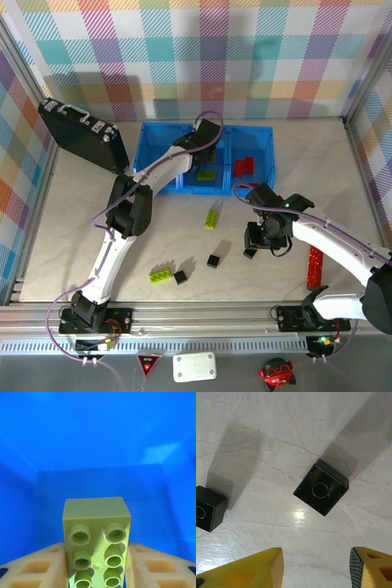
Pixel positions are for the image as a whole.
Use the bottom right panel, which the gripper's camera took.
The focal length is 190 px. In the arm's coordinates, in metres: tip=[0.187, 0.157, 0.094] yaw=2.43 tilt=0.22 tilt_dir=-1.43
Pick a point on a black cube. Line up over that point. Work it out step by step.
Black cube: at (321, 486)
Spot straight below the gripper: (329, 505)
Error right in the picture ~ -0.007 m
Error up in the picture ~ 0.014 m
Picture right, in the arm's axes = (cos(yaw), sin(yaw)) = (cos(2.43), sin(2.43)) = (-0.757, 0.653)
Picture up, in the arm's axes = (-sin(yaw), cos(yaw)) = (-0.653, -0.757)
Move = error right * picture right + error up * picture up = -0.007 * (-0.757, 0.653) + 0.014 * (-0.653, -0.757) = (-0.004, -0.015) m
New position = tip + move = (0.187, 0.157) + (-0.004, -0.015) = (0.183, 0.142) m
Length of the move = sqrt((-0.004)**2 + (-0.015)**2) = 0.016 m
Already lined up (within 0.02 m)? 0.016 < 0.02, so yes
